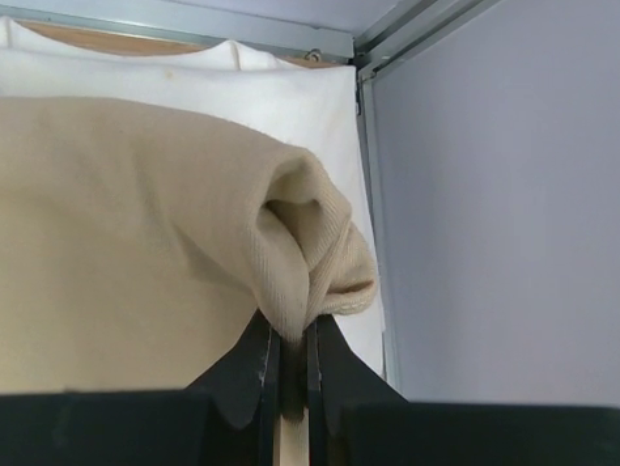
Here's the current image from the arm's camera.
(1) Need depth of the spot at (259, 409) from the camera. Tell me briefly.
Solution: Its depth is about 7.8 centimeters.
(2) In terms of distance to the camera, which is greater: the spot at (542, 309) or the spot at (107, 111)? Tell me briefly.
Solution: It would be the spot at (542, 309).
(3) i need the depth for the spot at (311, 304)
Tell me briefly.
Solution: It's about 12.8 centimeters away.
(4) whats closer to the camera the spot at (5, 272) or the spot at (404, 367)
Tell me briefly.
Solution: The spot at (5, 272) is closer to the camera.
(5) Tell me the distance from the camera to the spot at (321, 295). Tell me briefly.
Solution: Depth: 13.2 centimeters.
